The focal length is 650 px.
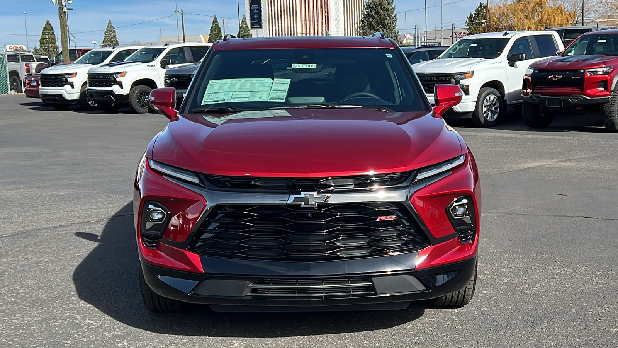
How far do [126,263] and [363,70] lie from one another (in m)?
2.27

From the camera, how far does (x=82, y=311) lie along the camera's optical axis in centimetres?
391

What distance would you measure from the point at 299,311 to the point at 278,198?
0.79 metres

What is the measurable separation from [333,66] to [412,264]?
2079 millimetres

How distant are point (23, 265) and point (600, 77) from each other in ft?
33.3

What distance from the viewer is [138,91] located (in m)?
18.8

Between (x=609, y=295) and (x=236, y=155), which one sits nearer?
(x=236, y=155)

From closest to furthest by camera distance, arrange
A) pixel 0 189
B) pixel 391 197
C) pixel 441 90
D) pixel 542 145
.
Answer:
pixel 391 197 < pixel 441 90 < pixel 0 189 < pixel 542 145

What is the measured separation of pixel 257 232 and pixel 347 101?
5.44 ft

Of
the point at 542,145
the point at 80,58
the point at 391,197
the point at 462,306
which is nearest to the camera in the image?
the point at 391,197

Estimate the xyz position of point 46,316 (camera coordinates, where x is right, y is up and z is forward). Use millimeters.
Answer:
(-1551, -840, 3834)

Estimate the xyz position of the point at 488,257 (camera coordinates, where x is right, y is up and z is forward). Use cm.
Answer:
(135, -63, 487)

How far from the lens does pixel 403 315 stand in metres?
3.77

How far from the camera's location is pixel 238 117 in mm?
4090

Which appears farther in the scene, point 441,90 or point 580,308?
point 441,90

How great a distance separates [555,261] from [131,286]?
3.02 metres

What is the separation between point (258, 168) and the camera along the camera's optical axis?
10.3ft

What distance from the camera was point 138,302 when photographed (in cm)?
403

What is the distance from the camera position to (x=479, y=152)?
10.2 m

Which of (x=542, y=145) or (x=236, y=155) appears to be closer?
(x=236, y=155)

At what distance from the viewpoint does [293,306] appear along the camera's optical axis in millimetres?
3207

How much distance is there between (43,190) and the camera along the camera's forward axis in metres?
7.75

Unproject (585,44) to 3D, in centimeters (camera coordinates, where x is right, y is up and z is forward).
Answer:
(554, 260, 1302)
